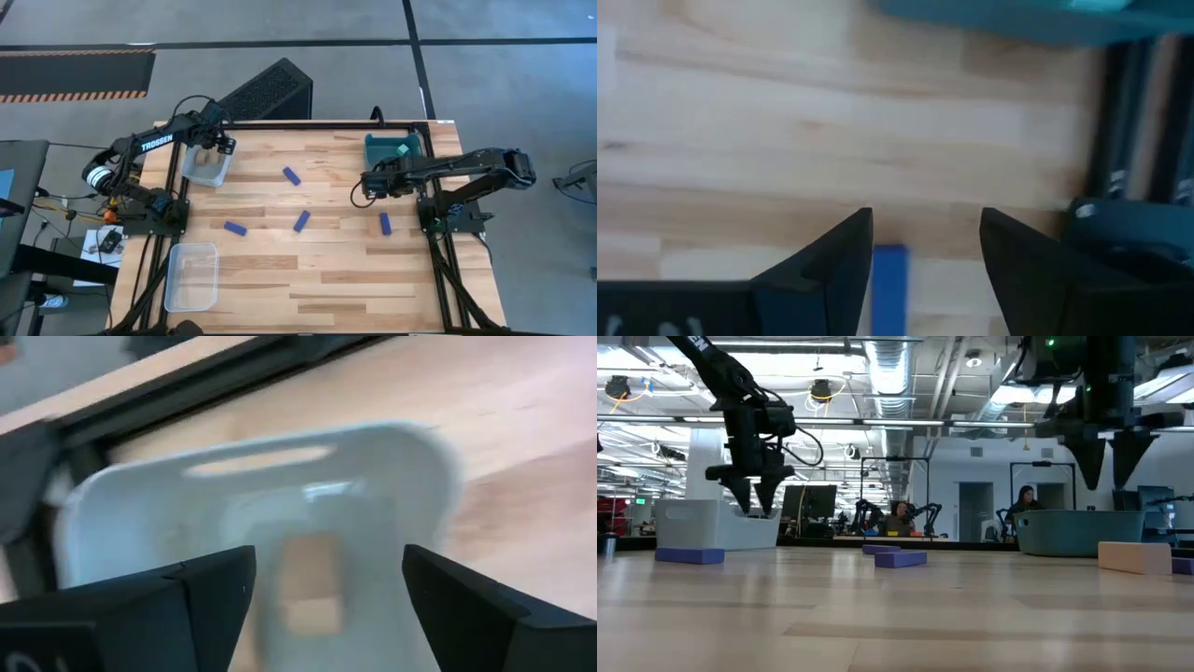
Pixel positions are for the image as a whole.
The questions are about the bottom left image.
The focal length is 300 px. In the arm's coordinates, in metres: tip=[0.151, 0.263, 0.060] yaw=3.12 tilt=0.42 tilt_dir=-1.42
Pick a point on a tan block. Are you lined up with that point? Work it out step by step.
Tan block: pixel (312, 582)
Spot straight below the gripper: (328, 547)
Error right in the image ≈ -0.010 m
Error up in the image ≈ -0.021 m
Image right, in the arm's axes = (cos(yaw), sin(yaw)) = (cos(3.12), sin(3.12)) = (-1.000, 0.022)
Image up, in the arm's axes = (-sin(yaw), cos(yaw)) = (-0.022, -1.000)
Move = error right × image right + error up × image up = -0.010 × (-1.000, 0.022) + (-0.021) × (-0.022, -1.000) = (0.010, 0.021) m
Goal = tip + move = (0.151, 0.263) + (0.010, 0.021) = (0.161, 0.284) m
Distance to move = √(0.010² + 0.021²) = 0.023 m
Lined up (within 0.02 m)? 0.023 ≥ 0.02, so no
